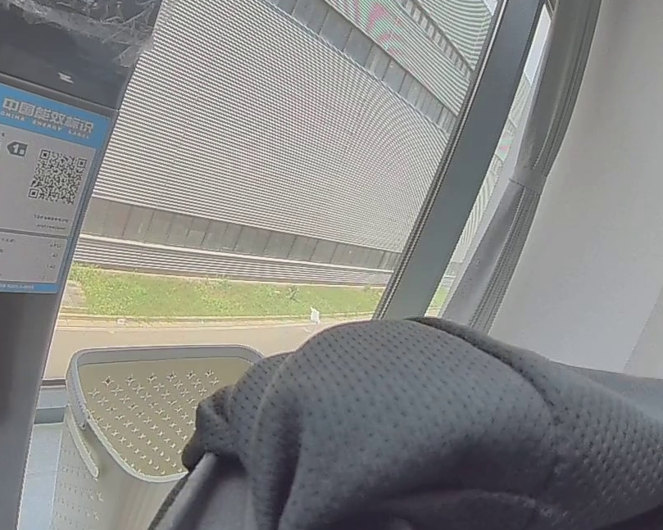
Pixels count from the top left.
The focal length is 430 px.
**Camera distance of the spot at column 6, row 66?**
The camera is separated from the spot at column 6, row 66 by 14.4 cm.

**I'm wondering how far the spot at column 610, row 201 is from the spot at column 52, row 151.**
The direct distance between the spot at column 52, row 151 and the spot at column 610, row 201 works out to 204.0 cm.

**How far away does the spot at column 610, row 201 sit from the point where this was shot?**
The estimated depth of the spot at column 610, row 201 from the camera is 169.3 cm.

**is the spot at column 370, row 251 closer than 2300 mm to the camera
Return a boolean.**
True

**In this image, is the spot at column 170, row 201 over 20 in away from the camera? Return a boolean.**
True

